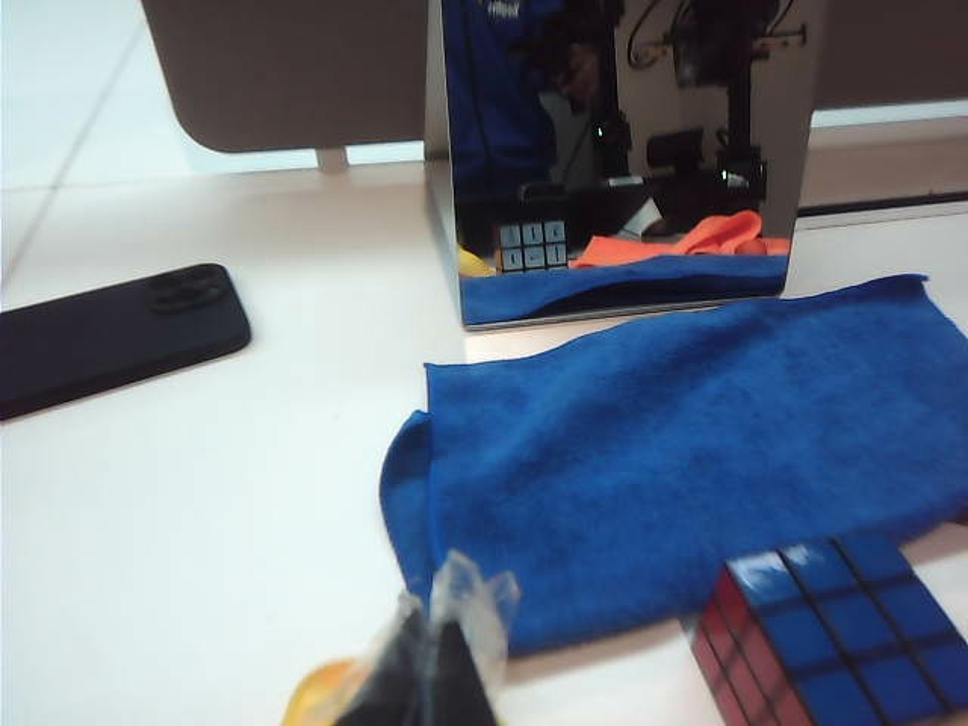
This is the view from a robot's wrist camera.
Is the blue rag at 654,449 to the gripper's left or to its right? Use a full sentence. -> From the hand's current position, the blue rag at 654,449 is to the right.
Would moving the gripper 10 cm in its pointing direction leave it still before the cube at 822,634? (Y/N) -> N
How much does the wrist need to advance for the fingertips to be even with the black phone at 85,344, in centimetres? No need to be exact. Use a full sentence. -> Ignoring sideways offset, the black phone at 85,344 is ahead of the fingertips along the approach axis by 26 cm.
